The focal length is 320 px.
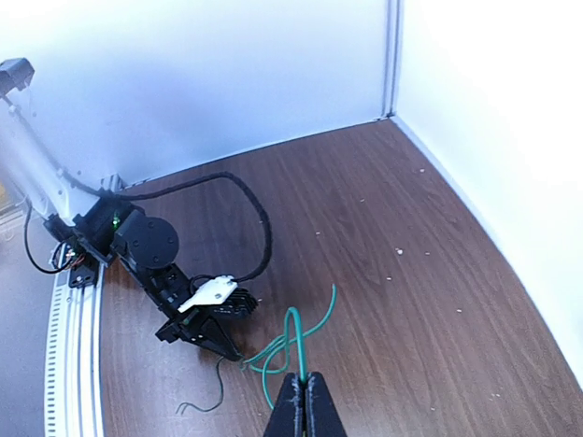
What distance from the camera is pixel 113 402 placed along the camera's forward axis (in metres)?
0.372

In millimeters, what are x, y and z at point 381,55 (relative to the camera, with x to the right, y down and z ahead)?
(218, -397, 680)

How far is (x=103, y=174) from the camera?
701 mm

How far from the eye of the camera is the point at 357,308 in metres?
0.445

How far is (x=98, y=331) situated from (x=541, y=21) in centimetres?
82.7

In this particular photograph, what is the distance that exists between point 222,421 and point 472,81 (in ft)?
2.177

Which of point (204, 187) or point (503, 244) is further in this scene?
point (204, 187)

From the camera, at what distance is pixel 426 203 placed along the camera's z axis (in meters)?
0.561

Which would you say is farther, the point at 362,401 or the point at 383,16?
the point at 383,16

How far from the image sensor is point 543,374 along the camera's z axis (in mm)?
324

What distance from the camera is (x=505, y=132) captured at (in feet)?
1.384

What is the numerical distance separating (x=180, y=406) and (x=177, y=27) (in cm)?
65.5

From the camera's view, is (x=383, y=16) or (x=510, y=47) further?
(x=383, y=16)

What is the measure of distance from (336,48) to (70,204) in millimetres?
616

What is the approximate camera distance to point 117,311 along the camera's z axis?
47.5cm

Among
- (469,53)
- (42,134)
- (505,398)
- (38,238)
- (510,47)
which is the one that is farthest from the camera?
(38,238)

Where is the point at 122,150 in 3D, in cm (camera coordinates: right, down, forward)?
(-40.5, -16.2, 67.7)

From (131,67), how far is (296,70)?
361 mm

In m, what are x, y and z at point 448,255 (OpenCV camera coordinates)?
(0.262, 0.062, 0.482)

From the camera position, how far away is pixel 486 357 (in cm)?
36.4

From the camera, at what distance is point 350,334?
0.421 metres

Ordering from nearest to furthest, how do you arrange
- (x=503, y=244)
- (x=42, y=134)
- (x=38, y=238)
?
(x=503, y=244) → (x=42, y=134) → (x=38, y=238)

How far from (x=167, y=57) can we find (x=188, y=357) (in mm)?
557
